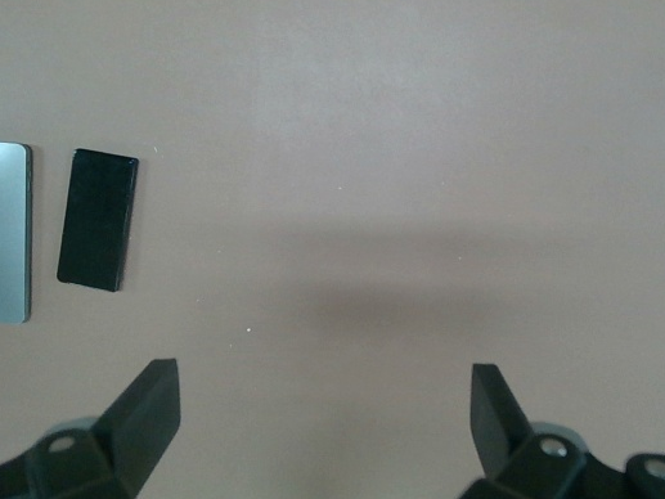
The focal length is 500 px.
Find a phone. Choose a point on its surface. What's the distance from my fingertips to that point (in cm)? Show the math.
Where the fingertips would meet: at (330, 374), depth ≈ 16.4 cm
Phone: at (98, 219), depth ≈ 56.7 cm
Ahead = object depth − fingertip depth = 56.7 − 16.4 = 40.3 cm
Right of the fingertips ≈ -29.3 cm
Down from the fingertips ≈ -3.0 cm
Total distance = √(ahead² + right² + down²) = √(40.3² + (-29.3)² + (-3.0)²) = 49.9 cm
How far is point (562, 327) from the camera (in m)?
0.572
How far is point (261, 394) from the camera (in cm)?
59.0
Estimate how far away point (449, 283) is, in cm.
57.0
